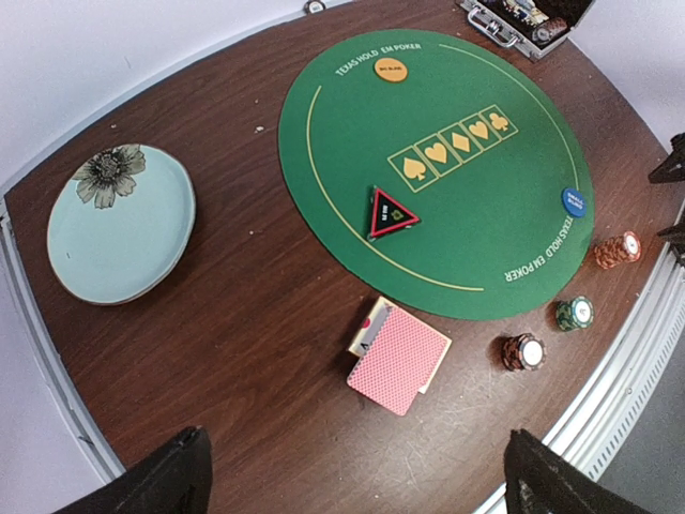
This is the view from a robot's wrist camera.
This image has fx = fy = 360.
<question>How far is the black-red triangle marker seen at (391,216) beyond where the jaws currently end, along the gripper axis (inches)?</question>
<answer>12.9 in.</answer>
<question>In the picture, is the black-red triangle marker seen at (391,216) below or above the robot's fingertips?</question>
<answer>Above.</answer>
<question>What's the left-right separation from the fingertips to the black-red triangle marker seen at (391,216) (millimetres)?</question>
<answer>Right by 40 mm.</answer>
